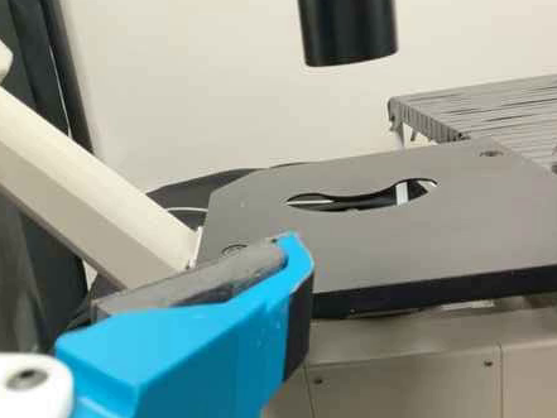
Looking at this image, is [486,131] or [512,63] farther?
[512,63]

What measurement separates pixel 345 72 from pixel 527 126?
1.622ft

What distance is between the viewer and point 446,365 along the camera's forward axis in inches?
11.23

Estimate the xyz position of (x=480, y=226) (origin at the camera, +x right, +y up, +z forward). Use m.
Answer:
(0.092, -0.008, 0.267)

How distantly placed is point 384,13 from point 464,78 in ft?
2.632

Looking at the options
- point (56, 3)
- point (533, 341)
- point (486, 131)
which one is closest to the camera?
point (533, 341)

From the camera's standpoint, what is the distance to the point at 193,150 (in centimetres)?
106.3

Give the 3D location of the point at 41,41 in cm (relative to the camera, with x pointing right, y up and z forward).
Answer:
(-44.4, 31.5, 98.9)

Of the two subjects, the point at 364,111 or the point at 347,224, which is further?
the point at 364,111

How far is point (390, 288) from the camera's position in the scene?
23.1 centimetres

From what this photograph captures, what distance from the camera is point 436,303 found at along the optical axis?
23.4 centimetres

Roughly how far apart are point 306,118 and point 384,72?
16.0 cm

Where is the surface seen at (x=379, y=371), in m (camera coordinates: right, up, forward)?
(0.050, -0.081, 0.288)

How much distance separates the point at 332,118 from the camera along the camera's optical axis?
1.031m

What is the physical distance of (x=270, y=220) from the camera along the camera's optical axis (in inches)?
12.15

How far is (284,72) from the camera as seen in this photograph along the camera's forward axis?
3.307ft

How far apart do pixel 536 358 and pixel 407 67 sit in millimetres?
792

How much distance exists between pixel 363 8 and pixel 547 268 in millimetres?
135

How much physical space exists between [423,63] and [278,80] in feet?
0.841

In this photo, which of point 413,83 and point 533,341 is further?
point 413,83

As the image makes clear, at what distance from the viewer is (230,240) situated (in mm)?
289

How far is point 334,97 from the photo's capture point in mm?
1020

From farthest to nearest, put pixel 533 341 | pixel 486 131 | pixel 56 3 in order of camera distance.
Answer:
pixel 56 3, pixel 486 131, pixel 533 341
